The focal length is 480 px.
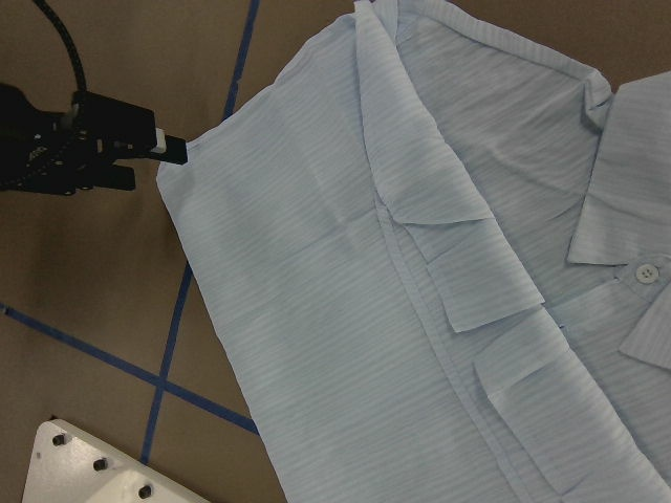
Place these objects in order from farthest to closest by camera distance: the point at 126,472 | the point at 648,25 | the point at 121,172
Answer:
the point at 126,472
the point at 121,172
the point at 648,25

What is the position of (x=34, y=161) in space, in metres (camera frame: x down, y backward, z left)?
(-0.060, -0.327, 0.205)

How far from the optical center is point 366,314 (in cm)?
37.8

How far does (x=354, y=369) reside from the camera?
379 millimetres

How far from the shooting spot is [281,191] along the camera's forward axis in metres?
0.412

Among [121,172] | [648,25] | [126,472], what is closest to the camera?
[648,25]

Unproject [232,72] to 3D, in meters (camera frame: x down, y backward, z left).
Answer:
(-0.161, -0.441, 0.095)

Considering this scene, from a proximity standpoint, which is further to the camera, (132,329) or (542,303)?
(132,329)

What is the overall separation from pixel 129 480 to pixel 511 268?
38.3 centimetres

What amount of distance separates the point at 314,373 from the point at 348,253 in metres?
0.101

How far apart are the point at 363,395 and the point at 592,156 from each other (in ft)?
0.778

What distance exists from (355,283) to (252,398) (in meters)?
0.134

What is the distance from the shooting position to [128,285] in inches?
18.62

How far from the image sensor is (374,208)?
382 mm

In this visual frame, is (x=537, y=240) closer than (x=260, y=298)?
Yes

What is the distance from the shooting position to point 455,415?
349mm

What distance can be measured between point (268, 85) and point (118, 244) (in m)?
0.217

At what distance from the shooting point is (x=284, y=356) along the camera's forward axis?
0.401 meters

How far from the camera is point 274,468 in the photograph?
0.397 metres

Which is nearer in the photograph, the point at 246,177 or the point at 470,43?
the point at 470,43

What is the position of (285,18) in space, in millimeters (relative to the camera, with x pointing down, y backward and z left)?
(-202, -423, 45)

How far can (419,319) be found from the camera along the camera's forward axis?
14.29 inches

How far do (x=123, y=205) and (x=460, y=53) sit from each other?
34.3 cm
